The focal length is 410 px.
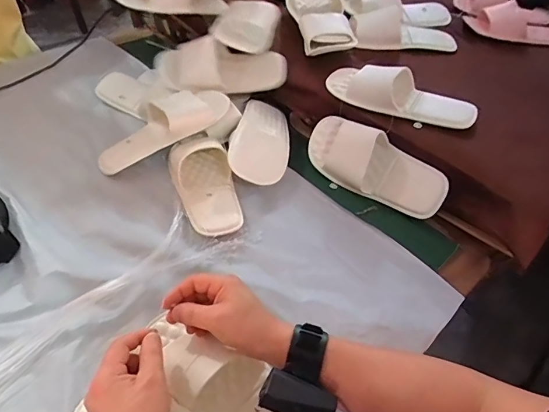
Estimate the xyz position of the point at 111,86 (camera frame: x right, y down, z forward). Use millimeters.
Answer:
(-315, -231, 818)

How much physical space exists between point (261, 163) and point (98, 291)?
29.9 centimetres

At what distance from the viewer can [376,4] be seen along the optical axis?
87.1 cm

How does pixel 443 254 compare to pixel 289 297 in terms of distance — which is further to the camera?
pixel 443 254

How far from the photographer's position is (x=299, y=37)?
31.62 inches

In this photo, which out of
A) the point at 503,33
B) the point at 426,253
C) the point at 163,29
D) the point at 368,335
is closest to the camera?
the point at 368,335

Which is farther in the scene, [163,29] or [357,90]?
[163,29]

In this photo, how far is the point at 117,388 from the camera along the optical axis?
0.37 meters

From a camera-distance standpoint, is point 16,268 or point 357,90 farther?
point 357,90

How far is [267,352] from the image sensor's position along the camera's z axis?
42.2cm

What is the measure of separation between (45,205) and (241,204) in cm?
29.1

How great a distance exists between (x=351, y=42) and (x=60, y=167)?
554mm

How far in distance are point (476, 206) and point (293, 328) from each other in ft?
1.18

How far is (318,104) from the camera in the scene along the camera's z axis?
0.73m

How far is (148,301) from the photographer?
0.53 meters

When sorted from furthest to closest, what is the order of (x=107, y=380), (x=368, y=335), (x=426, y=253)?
(x=426, y=253) > (x=368, y=335) > (x=107, y=380)

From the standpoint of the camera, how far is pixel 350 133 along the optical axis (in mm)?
689

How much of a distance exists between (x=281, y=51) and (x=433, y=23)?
0.41 metres

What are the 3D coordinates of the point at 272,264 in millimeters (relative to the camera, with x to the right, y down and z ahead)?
(-2, 83, 585)

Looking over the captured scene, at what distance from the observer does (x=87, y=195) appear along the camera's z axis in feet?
2.16

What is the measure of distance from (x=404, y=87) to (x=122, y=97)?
0.53 m

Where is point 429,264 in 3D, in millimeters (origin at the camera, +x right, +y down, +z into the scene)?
(229, 86, 598)

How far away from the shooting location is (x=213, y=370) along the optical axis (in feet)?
1.42
